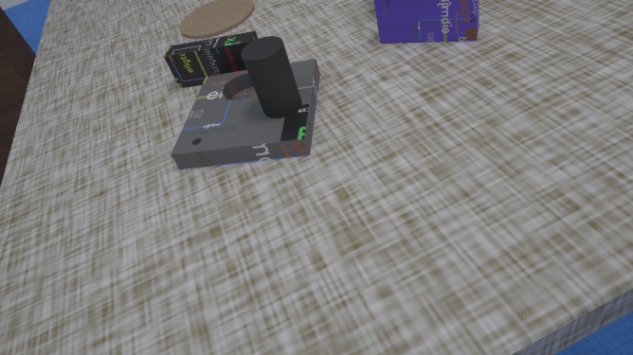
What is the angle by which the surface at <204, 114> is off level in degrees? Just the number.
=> 0
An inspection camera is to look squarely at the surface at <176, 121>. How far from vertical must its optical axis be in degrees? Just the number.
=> 0
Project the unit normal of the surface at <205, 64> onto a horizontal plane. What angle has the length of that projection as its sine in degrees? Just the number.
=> 90
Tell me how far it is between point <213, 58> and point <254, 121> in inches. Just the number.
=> 3.6
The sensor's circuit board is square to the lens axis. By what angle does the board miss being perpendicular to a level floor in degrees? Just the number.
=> 45
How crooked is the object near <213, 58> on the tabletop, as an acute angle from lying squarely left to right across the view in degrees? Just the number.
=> 7
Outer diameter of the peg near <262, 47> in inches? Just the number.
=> 1.1
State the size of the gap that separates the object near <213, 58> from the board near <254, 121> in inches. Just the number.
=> 0.4
